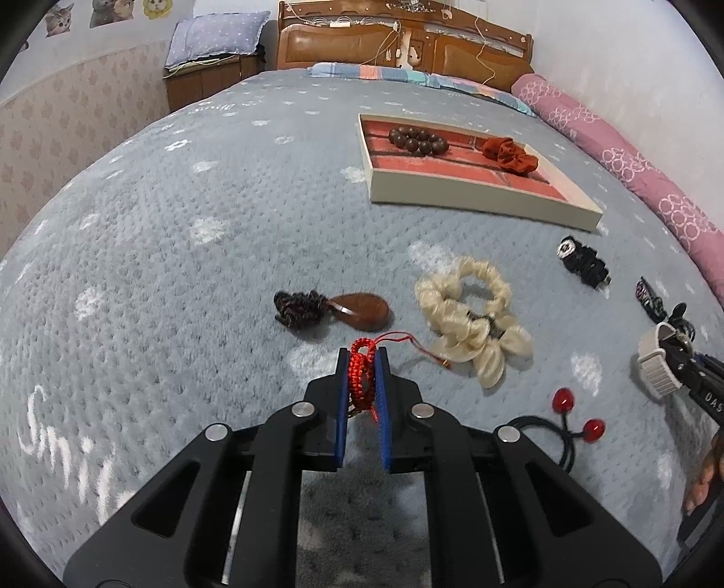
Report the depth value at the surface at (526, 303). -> 19.1 centimetres
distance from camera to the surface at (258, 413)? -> 12.1 centimetres
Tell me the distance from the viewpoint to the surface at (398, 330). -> 16.7 centimetres
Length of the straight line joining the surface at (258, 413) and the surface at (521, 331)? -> 16.1 centimetres
